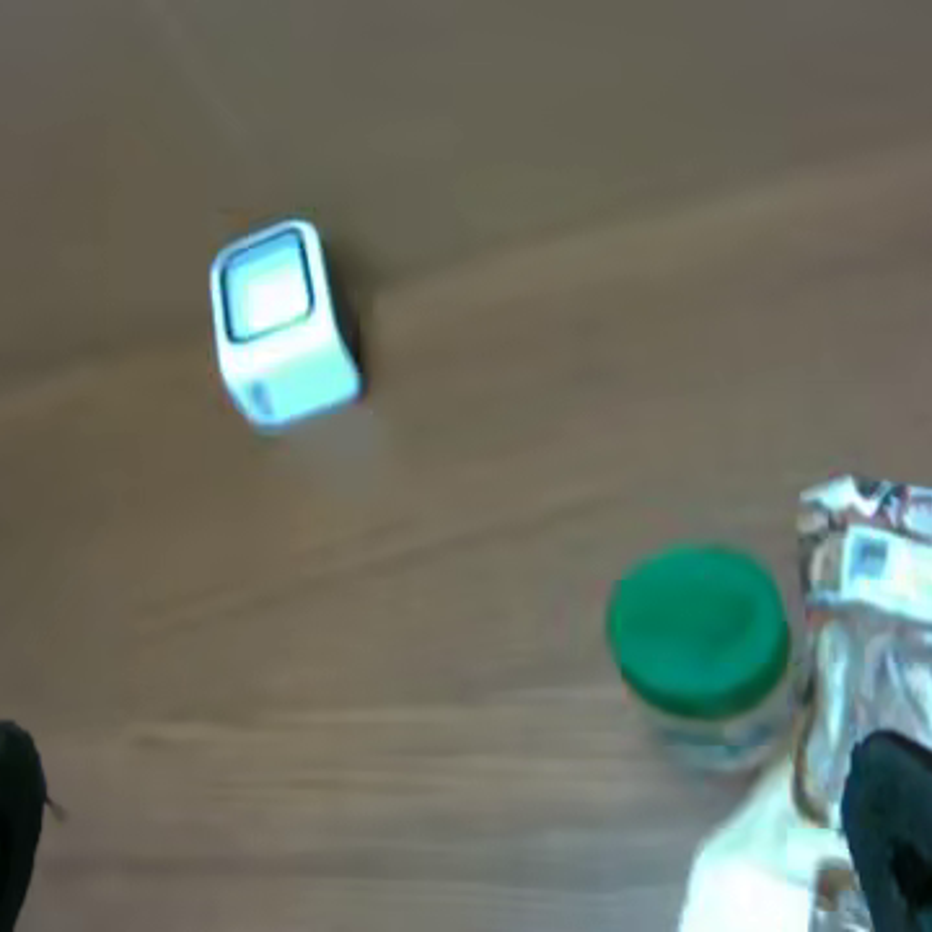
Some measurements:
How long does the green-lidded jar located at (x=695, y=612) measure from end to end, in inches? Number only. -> 3.5
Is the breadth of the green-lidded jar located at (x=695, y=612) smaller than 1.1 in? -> nope
